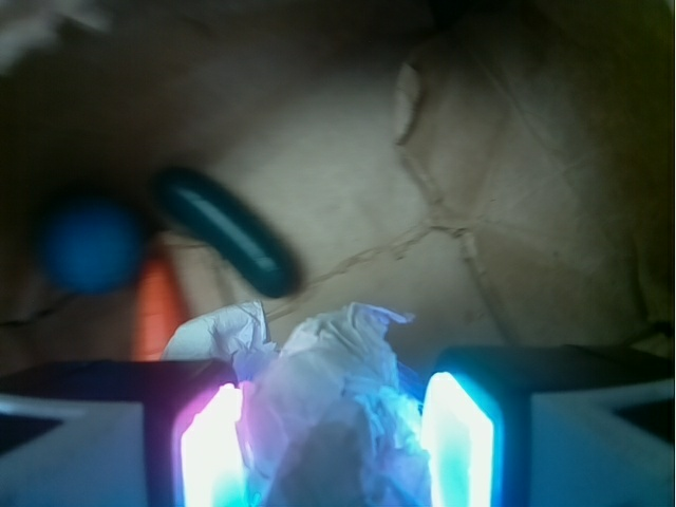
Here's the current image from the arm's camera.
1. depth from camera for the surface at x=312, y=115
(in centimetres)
14.8 cm
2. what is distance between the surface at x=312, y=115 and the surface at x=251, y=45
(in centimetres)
3.6 cm
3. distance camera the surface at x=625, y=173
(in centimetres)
12.4 cm
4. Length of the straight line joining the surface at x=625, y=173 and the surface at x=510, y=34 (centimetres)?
6.9 cm
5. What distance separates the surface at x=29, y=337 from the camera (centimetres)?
16.0 cm
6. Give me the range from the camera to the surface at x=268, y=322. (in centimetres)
15.6 cm
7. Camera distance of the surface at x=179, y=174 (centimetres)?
14.0 cm
